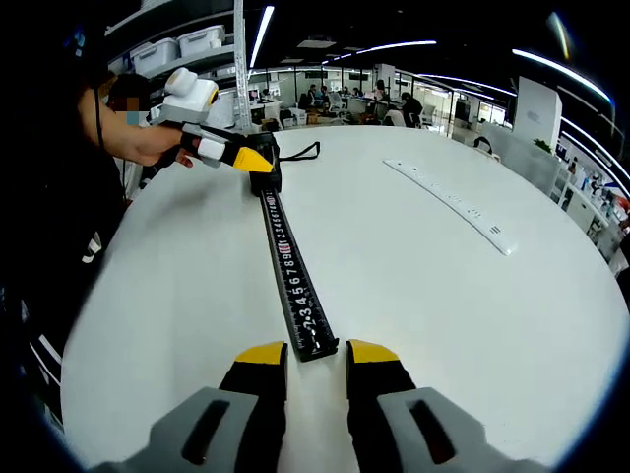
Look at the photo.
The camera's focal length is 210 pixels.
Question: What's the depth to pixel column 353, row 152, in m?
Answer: It's about 0.432 metres away.

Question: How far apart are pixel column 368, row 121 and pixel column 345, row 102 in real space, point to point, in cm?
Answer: I'd say 110.1 centimetres.

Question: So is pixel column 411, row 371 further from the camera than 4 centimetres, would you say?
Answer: yes

